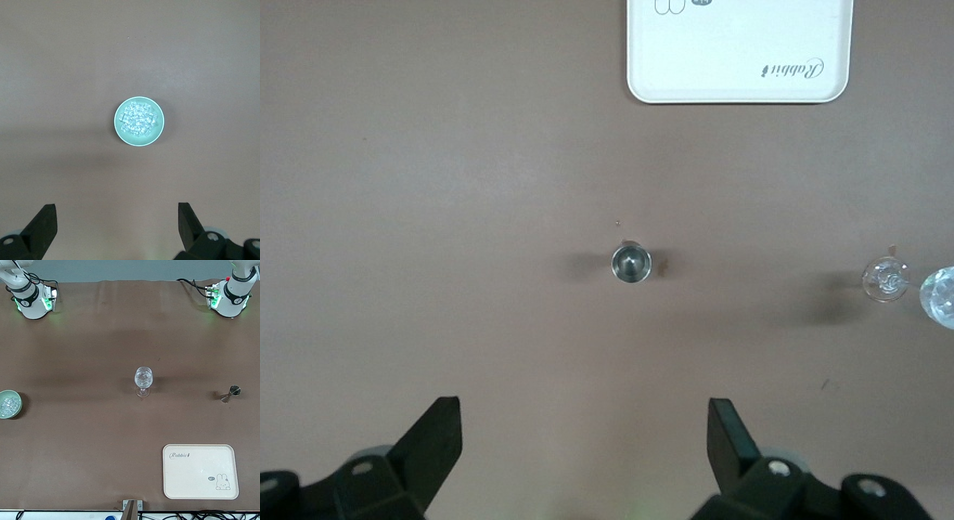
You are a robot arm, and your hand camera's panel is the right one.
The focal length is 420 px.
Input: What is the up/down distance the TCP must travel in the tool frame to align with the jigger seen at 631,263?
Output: 1.3 inches up
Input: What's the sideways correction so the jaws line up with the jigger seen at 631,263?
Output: 1.4 inches to the right
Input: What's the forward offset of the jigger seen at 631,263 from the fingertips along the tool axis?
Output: 14.2 inches
